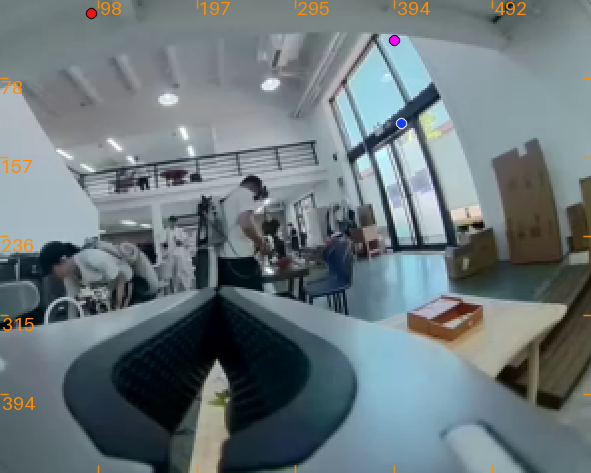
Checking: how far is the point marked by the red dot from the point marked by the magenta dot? Roughly 4.89 m.
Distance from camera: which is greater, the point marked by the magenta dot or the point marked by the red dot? The point marked by the magenta dot.
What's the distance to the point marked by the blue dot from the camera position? Roughly 4.37 m.
